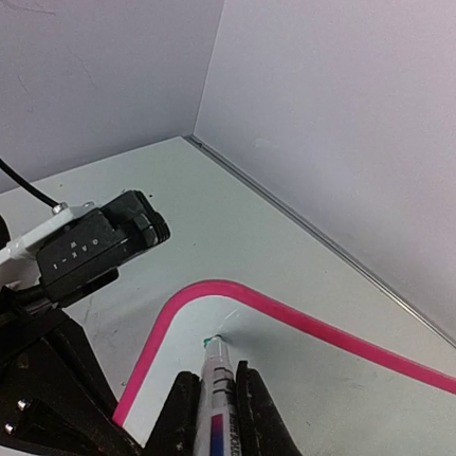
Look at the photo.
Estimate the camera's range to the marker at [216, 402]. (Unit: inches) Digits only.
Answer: 3.0
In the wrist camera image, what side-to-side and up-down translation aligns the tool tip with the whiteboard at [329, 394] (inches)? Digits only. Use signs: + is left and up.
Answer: (-1.7, -1.4)
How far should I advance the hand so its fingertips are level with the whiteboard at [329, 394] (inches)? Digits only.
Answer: 0.7
